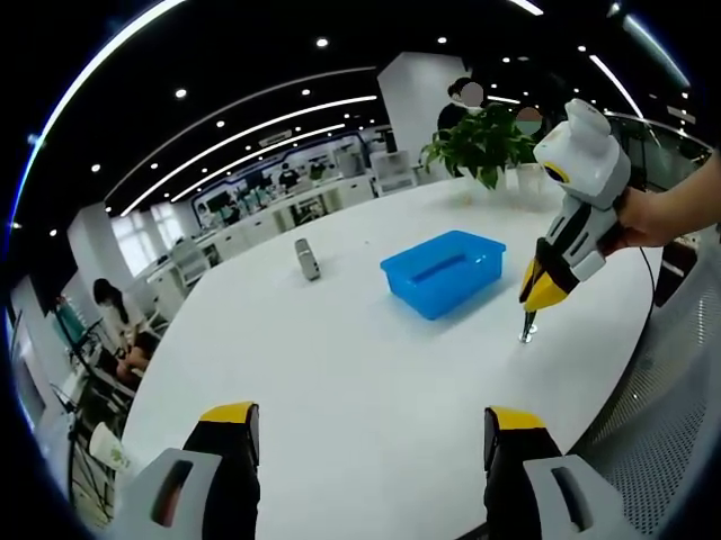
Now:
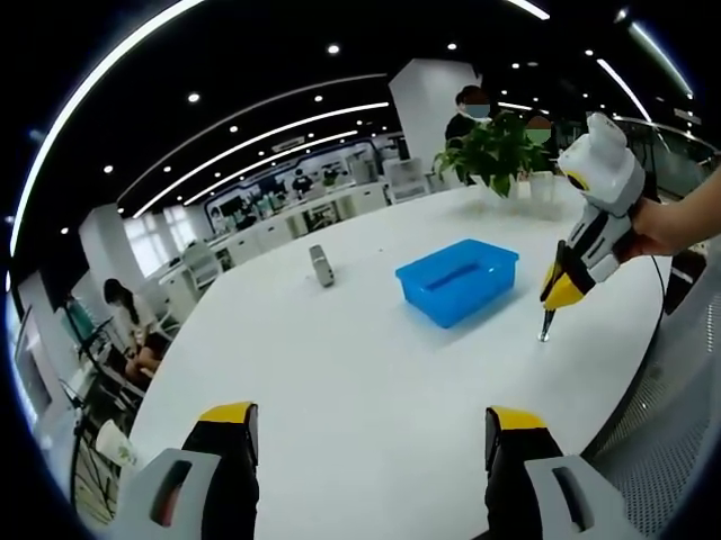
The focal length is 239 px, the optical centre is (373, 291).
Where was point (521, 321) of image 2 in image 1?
[508, 311]
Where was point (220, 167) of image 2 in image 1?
[206, 162]
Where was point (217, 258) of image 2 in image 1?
[205, 254]
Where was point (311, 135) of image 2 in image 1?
[298, 129]
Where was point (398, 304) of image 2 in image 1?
[384, 296]
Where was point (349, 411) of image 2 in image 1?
[336, 405]
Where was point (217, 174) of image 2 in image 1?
[204, 170]
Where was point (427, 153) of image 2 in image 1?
[414, 146]
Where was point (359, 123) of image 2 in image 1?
[347, 116]
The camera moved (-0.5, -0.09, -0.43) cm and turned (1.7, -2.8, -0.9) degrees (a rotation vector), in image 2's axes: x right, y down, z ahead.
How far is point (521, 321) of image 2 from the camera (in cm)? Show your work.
Match in image 1: (508, 311)
Lens distortion: too large to triangulate
Depth ~ 27.1 cm
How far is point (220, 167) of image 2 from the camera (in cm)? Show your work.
Match in image 1: (206, 162)
Lens distortion: too large to triangulate
Depth ~ 389.3 cm
